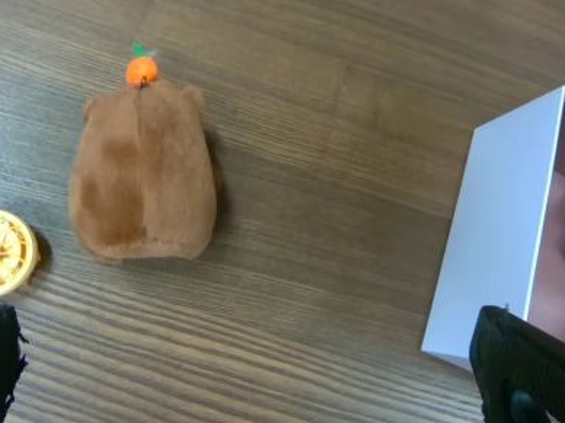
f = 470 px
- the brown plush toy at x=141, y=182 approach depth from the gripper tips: 14.9 cm
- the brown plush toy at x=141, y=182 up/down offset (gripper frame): 4.7 cm down
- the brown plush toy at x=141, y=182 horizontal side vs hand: left
